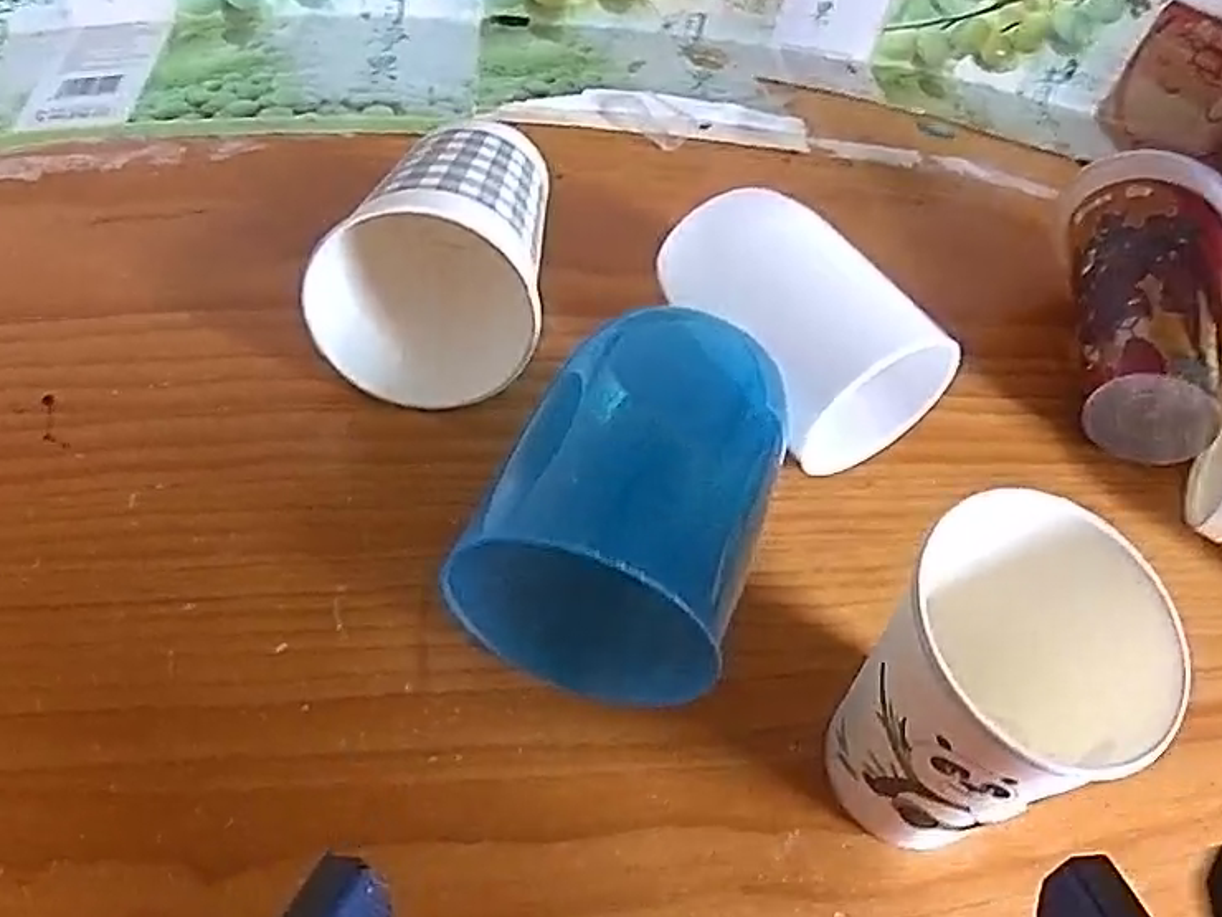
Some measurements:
In which direction, rightward or leftward from the camera, would a sideways sweep of the white cup seen at (862, 361) bring it into contact with the blue cup seen at (587, 488)?
leftward
Between the white cup seen at (862, 361) and the blue cup seen at (587, 488), which has the larger pixel column number, counting from the image's left edge: the white cup seen at (862, 361) or the blue cup seen at (587, 488)?
the white cup
